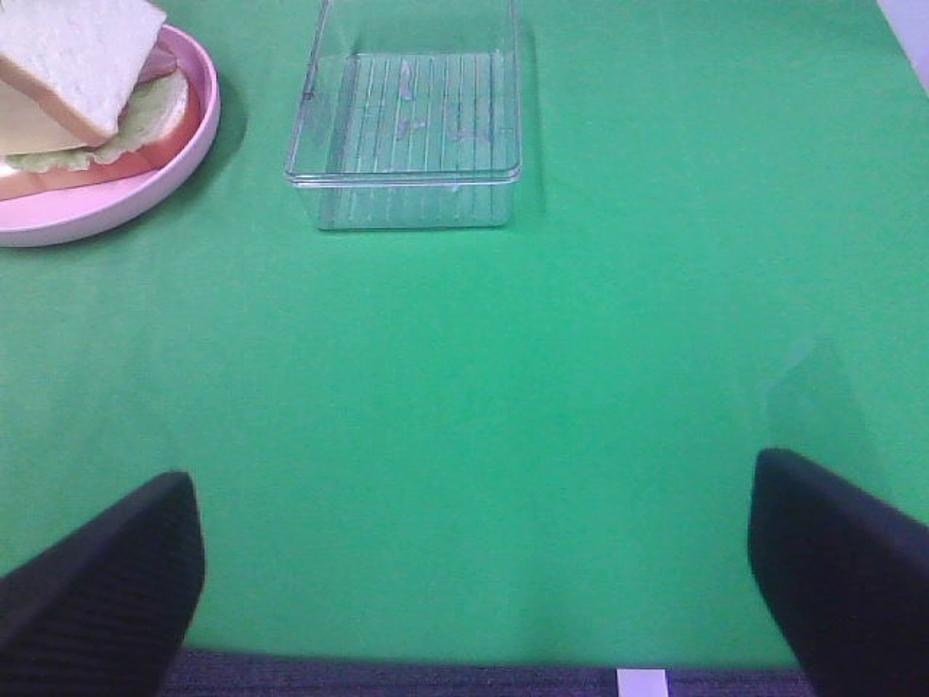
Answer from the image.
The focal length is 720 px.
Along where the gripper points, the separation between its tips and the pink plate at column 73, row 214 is 0.346 m.
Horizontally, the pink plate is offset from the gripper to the left.
